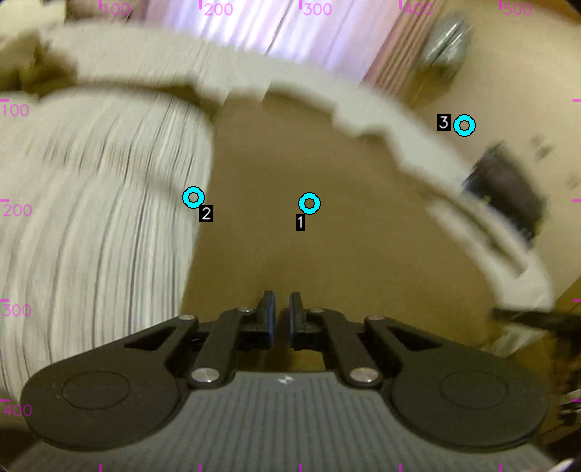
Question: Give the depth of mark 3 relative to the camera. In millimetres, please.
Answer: 1717 mm.

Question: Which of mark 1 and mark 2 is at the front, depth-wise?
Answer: Mark 2.

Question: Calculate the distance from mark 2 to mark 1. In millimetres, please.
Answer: 112 mm.

